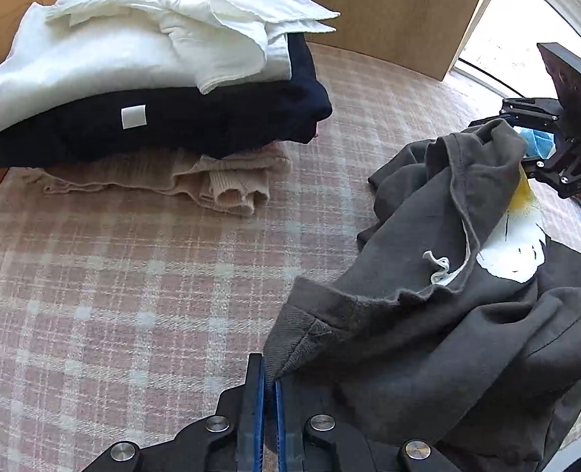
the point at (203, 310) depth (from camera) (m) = 0.194
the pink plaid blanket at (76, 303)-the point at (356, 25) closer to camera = pink plaid blanket at (76, 303)
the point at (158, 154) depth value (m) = 0.220
